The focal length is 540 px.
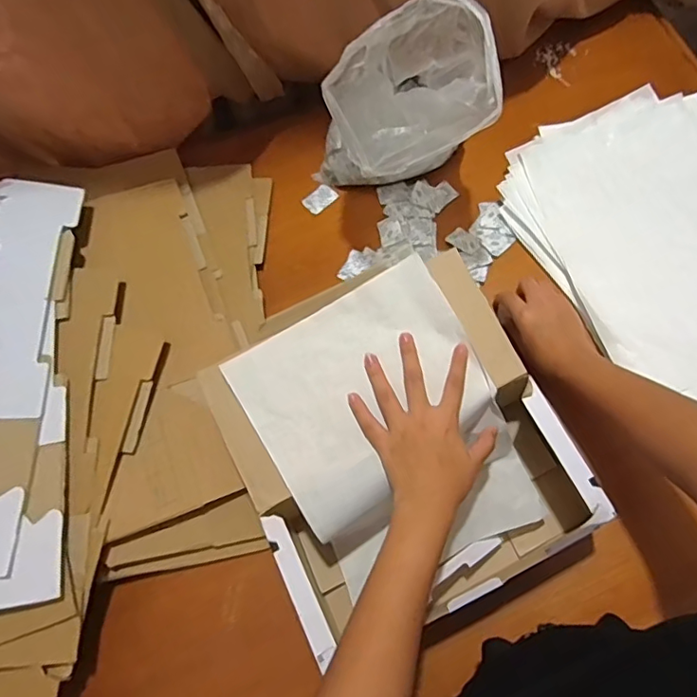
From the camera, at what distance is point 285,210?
2.395ft

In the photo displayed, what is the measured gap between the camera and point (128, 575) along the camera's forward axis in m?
0.59

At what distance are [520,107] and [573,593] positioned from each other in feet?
2.00

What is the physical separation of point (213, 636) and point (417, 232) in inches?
19.75

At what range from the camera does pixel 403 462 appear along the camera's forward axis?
45.8cm

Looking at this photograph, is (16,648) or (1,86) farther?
(1,86)

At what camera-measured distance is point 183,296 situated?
26.19 inches

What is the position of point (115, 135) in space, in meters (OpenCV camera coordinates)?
(-0.280, -0.263, 0.740)

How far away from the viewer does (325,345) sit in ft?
1.70

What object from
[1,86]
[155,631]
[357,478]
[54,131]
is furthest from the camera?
[54,131]

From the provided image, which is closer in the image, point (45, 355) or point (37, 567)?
point (37, 567)

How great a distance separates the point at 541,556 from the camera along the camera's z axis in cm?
43.1

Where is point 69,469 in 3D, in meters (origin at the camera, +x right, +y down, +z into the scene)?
(-0.267, 0.122, 0.580)

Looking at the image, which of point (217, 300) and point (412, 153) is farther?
point (217, 300)

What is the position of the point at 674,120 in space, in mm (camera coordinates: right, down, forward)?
(414, -287, 642)

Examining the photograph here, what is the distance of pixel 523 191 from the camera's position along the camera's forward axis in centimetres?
64.4

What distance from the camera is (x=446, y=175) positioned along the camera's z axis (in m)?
0.70

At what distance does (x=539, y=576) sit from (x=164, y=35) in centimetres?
69.0

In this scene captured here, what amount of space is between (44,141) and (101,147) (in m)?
0.06

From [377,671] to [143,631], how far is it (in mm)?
331

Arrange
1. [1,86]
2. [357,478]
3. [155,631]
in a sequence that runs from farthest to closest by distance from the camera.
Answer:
[1,86] > [155,631] > [357,478]

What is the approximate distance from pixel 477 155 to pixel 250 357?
1.336 feet

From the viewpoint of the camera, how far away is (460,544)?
1.699 feet
